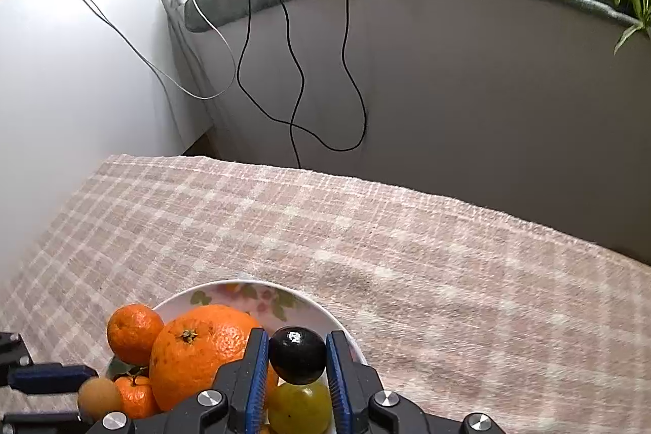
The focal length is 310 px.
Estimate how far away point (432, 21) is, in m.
0.314
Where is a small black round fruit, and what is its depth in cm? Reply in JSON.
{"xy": [298, 356], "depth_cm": 11.4}
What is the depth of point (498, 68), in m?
0.318
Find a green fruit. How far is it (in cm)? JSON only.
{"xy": [299, 409], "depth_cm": 13.6}
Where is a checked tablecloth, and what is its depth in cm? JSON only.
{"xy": [469, 295], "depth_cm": 19.1}
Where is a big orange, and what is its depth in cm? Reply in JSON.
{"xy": [203, 353], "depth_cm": 14.0}
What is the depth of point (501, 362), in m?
0.158
